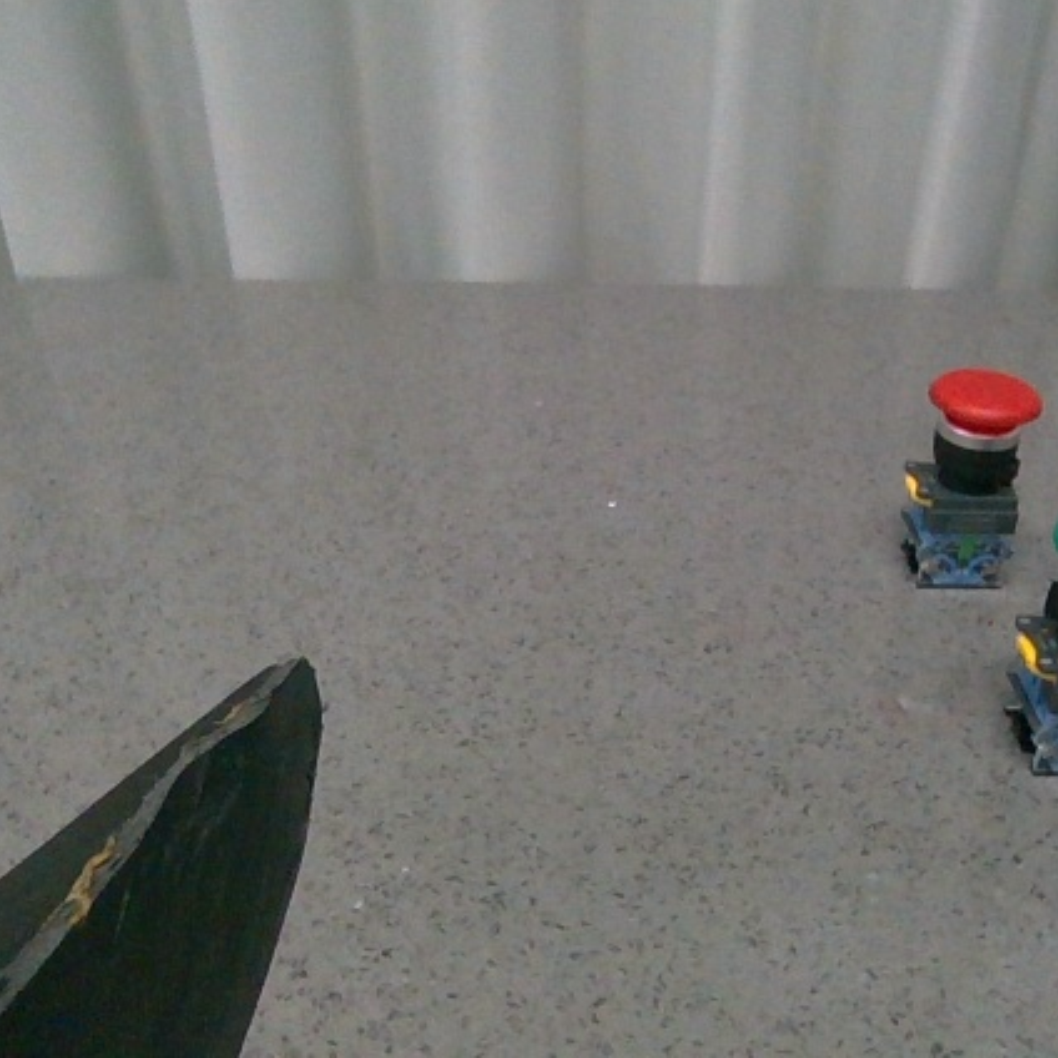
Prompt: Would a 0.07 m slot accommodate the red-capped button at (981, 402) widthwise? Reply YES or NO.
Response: YES

